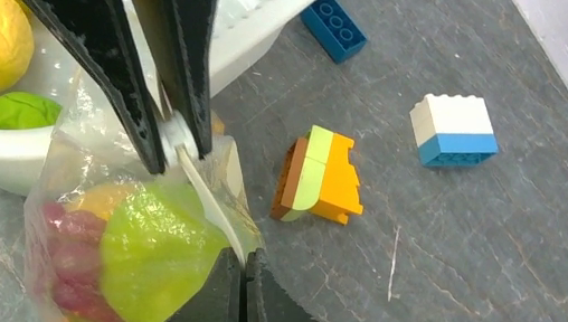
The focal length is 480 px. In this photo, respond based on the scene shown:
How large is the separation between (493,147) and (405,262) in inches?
5.52

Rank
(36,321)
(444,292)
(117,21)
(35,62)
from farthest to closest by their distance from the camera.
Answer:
(444,292) > (35,62) > (36,321) > (117,21)

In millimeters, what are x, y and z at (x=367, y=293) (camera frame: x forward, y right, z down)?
(401, 69, 111)

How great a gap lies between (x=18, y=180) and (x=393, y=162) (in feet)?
1.04

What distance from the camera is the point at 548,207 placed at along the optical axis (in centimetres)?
50.1

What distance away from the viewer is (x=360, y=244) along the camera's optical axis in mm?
417

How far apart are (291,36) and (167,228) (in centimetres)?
35.4

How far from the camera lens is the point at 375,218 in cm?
43.2

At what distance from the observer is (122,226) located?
0.17 m

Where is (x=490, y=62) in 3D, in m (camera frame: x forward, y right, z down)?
(0.556, 0.225, -0.107)

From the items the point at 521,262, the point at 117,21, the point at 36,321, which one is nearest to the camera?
the point at 117,21

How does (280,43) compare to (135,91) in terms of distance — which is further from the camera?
(280,43)

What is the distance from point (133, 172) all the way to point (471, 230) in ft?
1.23

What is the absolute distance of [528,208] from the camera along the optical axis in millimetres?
491

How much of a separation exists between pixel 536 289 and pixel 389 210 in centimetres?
16.0

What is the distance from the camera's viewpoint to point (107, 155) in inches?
6.88

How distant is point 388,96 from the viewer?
492mm

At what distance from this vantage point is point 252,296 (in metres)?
0.10

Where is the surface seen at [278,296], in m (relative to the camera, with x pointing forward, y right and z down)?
(0.102, -0.001, 0.029)

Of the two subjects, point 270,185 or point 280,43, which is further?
point 280,43

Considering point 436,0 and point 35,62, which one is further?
point 436,0

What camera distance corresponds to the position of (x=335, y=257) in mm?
405

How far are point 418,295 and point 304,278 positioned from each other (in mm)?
104
